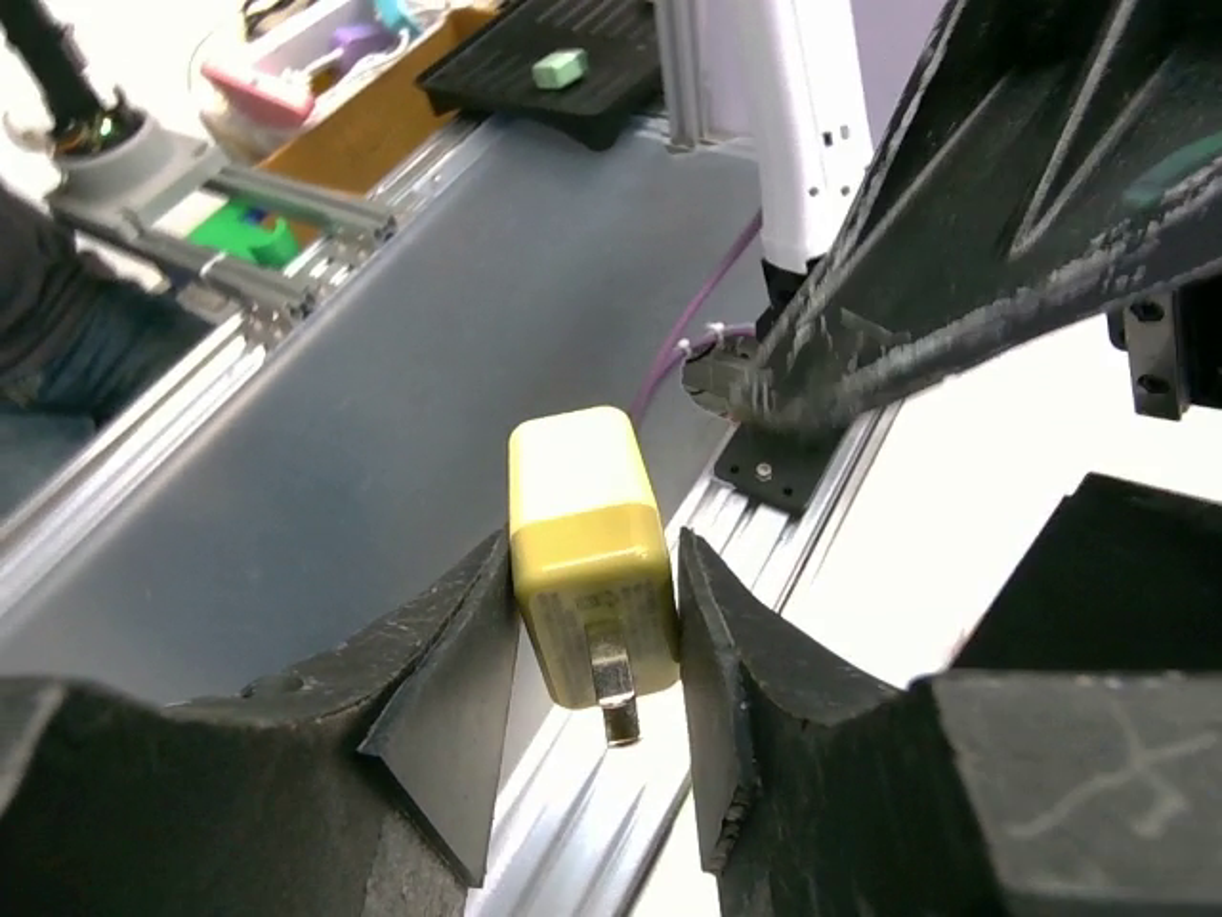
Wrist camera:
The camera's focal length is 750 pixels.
What are the camera-frame x, y, z coordinates of the yellow plug, in metres? The axes are x right, y down, z forward. (-0.006, 0.014, 0.124)
Estimate the camera-relative 3D coordinates of the metal prong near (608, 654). Units: metres. Axes: x right, y down, z forward. (-0.003, 0.034, 0.130)
